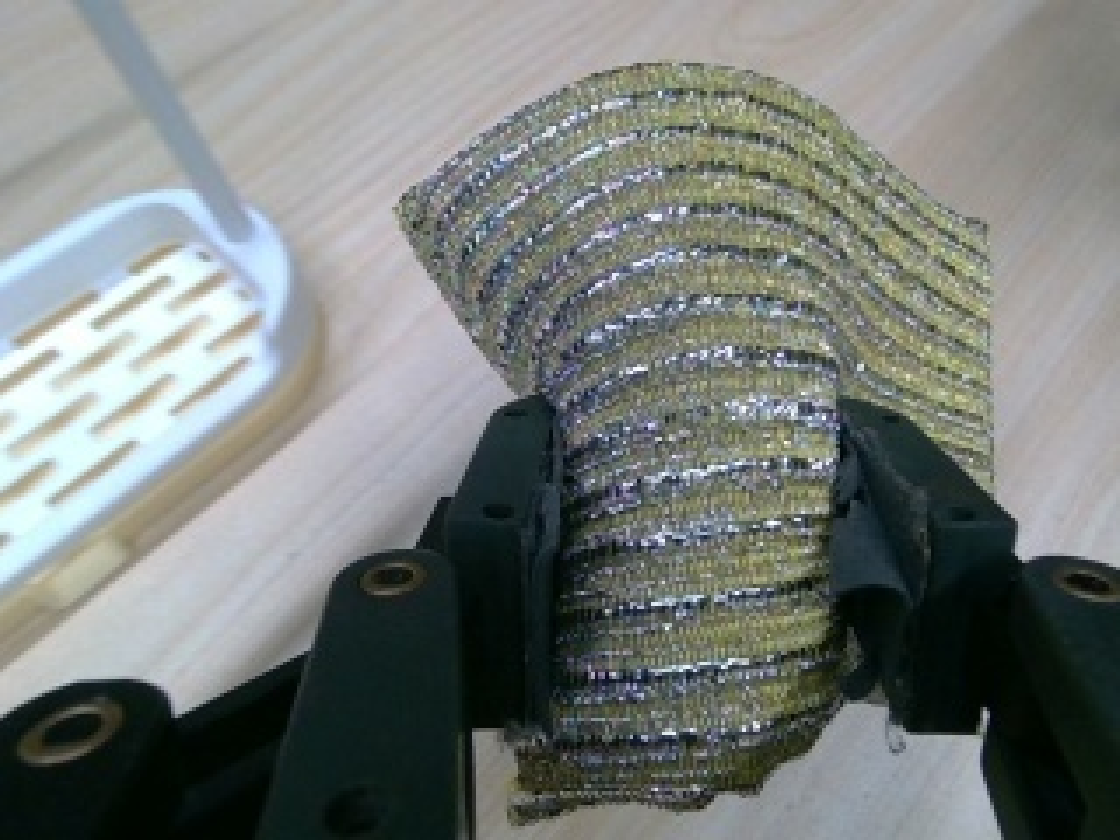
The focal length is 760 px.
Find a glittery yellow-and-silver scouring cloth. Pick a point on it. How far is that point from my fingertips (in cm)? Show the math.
Where the fingertips would meet: at (695, 470), depth ≈ 11.4 cm
Glittery yellow-and-silver scouring cloth: at (705, 274), depth ≈ 9.1 cm
Forward = object depth - fingertip depth = 9.1 - 11.4 = -2.3 cm
Right of the fingertips ≈ -0.1 cm
Down from the fingertips ≈ -2.5 cm
Total distance = sqrt(forward^2 + right^2 + down^2) = sqrt((-2.3)^2 + (-0.1)^2 + (-2.5)^2) = 3.4 cm
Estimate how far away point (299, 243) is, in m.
0.220
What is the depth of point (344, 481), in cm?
19.0
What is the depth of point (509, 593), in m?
0.075
